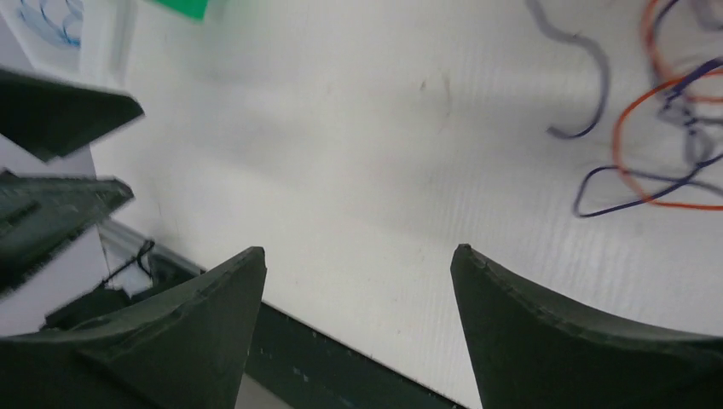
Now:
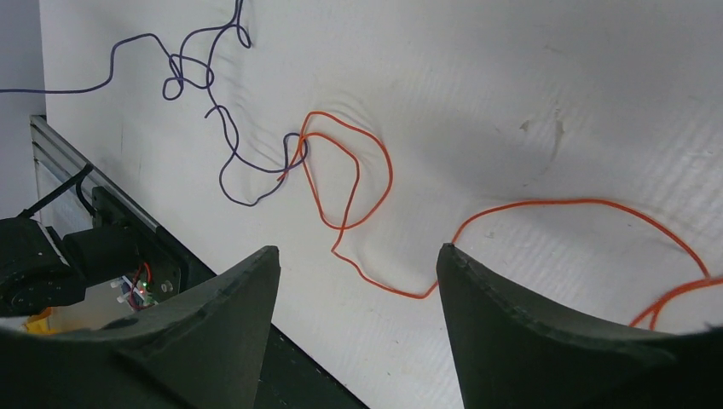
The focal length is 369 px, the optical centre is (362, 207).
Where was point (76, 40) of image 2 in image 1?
[114, 142]
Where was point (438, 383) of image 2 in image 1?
[436, 323]
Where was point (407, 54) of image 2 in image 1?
[331, 64]
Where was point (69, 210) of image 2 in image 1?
[134, 282]
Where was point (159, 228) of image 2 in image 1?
[202, 272]
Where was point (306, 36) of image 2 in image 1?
[262, 77]
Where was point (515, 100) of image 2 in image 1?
[409, 70]
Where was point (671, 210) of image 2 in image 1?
[540, 110]
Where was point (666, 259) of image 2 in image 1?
[552, 149]
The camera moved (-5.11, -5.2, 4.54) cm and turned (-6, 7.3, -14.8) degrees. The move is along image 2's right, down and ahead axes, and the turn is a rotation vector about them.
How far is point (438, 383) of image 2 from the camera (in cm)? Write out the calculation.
In image 1: (436, 323)
Lens distortion: small
Without the rotation = (436, 323) rotated by (6, -7.3, 14.8) degrees = (361, 289)
Shift in y = 289 - 383 = -94 px
Pixels from centre = 289 - 207 = 82 px
Depth = (focal length * move down - pixels from centre * move ahead) / shift = (369 * (-5.2) - 82 * 4.54) / (-94) = (-1918.8 - 372.28) / (-94) = -2291.08 / (-94) = 24.4 cm
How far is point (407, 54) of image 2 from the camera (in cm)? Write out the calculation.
In image 1: (331, 64)
Lens distortion: small
Without the rotation = (331, 64) rotated by (6, -7.3, 14.8) degrees = (326, 6)
Shift in x = 326 - 407 = -81 px
Pixels from centre = 326 - 362 = -36 px
Depth = (focal length * move right - pixels from centre * move ahead) / shift = (369 * (-5.11) - (-36) * 4.54) / (-81) = (-1885.59 - (-163.44)) / (-81) = -1722.15 / (-81) = 21.3 cm
